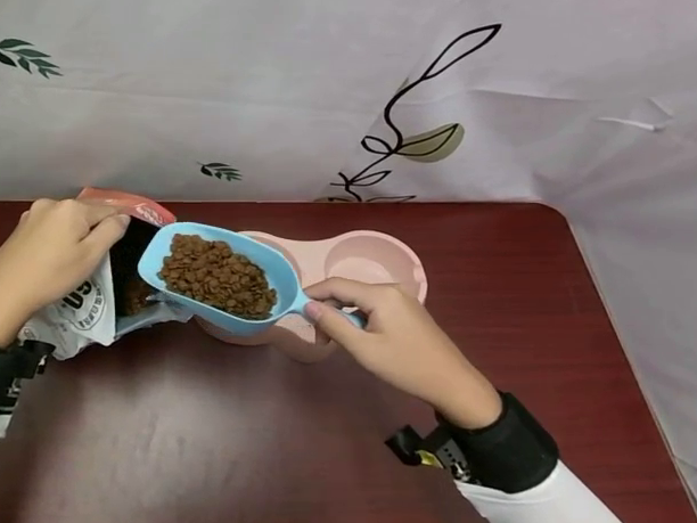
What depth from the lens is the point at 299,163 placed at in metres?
0.643

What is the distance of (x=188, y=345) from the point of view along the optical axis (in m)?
0.618

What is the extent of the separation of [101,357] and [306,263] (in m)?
0.277

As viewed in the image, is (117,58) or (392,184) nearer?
(117,58)

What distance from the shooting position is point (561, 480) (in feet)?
1.385

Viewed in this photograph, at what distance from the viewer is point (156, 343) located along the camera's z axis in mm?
606

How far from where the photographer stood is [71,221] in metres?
0.355

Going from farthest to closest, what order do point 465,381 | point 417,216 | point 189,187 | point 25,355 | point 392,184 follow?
point 417,216 → point 392,184 → point 189,187 → point 465,381 → point 25,355

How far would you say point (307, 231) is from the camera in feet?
2.772

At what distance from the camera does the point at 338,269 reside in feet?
2.223

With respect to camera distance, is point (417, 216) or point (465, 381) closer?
point (465, 381)

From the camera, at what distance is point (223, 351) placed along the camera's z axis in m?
0.633

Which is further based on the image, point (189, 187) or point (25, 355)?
point (189, 187)

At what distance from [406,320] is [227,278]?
0.146m

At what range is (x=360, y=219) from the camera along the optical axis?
861 millimetres

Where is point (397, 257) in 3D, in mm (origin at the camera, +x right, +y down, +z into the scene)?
(58, -7, 697)

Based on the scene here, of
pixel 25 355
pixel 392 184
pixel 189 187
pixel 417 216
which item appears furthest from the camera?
pixel 417 216

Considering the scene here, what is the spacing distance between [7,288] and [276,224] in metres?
0.517

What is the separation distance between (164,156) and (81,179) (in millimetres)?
125

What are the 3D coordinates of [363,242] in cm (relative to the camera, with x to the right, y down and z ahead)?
(1.8, -2.6, 68.8)

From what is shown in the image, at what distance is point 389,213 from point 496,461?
0.504 metres

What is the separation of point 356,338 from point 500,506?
0.156 meters

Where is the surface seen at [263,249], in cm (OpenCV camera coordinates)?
(-7.3, -1.1, 45.7)
